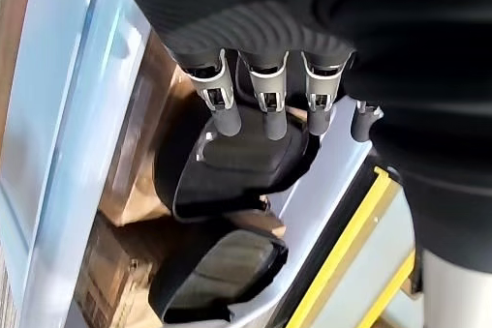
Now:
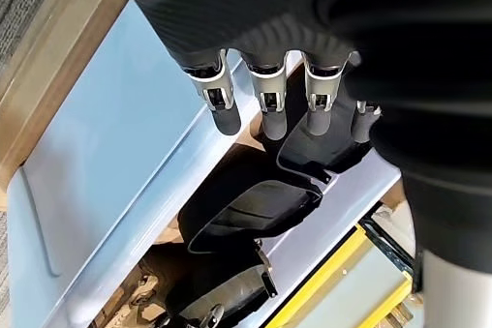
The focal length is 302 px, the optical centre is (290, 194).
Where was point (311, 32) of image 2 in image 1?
on the gripper
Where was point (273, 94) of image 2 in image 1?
on the gripper
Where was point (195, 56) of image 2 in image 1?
on the gripper
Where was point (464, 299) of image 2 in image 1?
on the gripper
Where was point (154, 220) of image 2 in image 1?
[78, 190]
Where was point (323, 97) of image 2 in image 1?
on the gripper
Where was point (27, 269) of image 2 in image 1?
[17, 277]
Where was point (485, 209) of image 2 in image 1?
on the gripper
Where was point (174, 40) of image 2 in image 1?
on the gripper
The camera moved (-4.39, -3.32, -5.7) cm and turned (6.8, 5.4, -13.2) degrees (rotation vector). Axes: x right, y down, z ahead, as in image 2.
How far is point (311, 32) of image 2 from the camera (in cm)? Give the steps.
In image 1: it moves with the camera, so can't triangulate
Depth by eye ≈ 7.9 cm
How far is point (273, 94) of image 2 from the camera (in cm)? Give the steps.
In image 1: it moves with the camera, so can't triangulate
Depth by eye ≈ 15.4 cm
